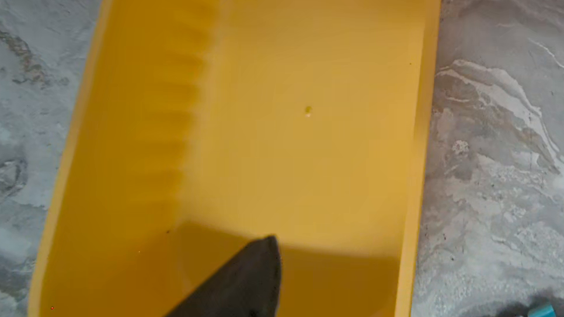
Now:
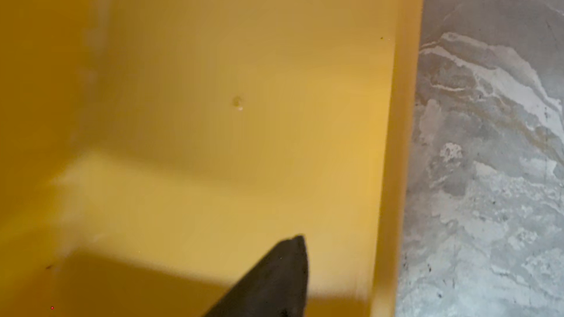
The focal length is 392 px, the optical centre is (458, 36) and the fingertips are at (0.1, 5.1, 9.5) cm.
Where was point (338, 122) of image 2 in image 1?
[378, 125]
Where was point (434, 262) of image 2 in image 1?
[448, 232]
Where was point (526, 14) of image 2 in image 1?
[514, 46]
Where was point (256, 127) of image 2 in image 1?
[319, 127]
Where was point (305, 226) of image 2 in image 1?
[350, 203]
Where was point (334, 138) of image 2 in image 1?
[375, 136]
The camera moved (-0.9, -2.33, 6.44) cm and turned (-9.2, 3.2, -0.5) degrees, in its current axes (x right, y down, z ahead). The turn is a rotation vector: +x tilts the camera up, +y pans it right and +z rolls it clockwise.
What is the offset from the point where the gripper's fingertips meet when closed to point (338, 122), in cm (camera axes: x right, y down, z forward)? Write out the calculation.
In image 1: (378, 125)
Lens distortion: small
Without the rotation = (378, 125) rotated by (9.2, -3.2, 0.5) degrees = (356, 61)
Shift in y = 61 - 122 = -61 px
Pixels from centre = 61 - 36 = 25 px
Depth = (focal length · move down - pixels from centre · move ahead) / shift = (392 · (-2.33) - 25 · 6.44) / (-61) = (-913.36 - 161) / (-61) = -1074.36 / (-61) = 17.6 cm
Right of the camera ≈ -5.3 cm
Down from the camera ≈ 3.6 cm
From the fingertips = (right, down, depth) - fingertips = (-5.3, 3.6, 17.6) - (0.1, 5.1, 9.5) = (-5.4, -1.5, 8.1) cm
Would the fingertips close on that exact spot? no
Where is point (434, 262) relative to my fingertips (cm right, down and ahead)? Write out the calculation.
In image 1: (448, 232)
Lens distortion: small
Without the rotation = (448, 232) rotated by (9.2, -3.2, 0.5) degrees = (426, 159)
Shift in y = 159 - 262 = -103 px
Pixels from centre = 159 - 36 = 123 px
Depth = (focal length · move down - pixels from centre · move ahead) / shift = (392 · (-2.33) - 123 · 6.44) / (-103) = (-913.36 - 792.12) / (-103) = -1705.48 / (-103) = 16.6 cm
Right of the camera ≈ -1.0 cm
Down from the camera ≈ 9.0 cm
From the fingertips = (right, down, depth) - fingertips = (-1.0, 9.0, 16.6) - (0.1, 5.1, 9.5) = (-1.1, 3.9, 7.1) cm
Would the fingertips close on that exact spot? no
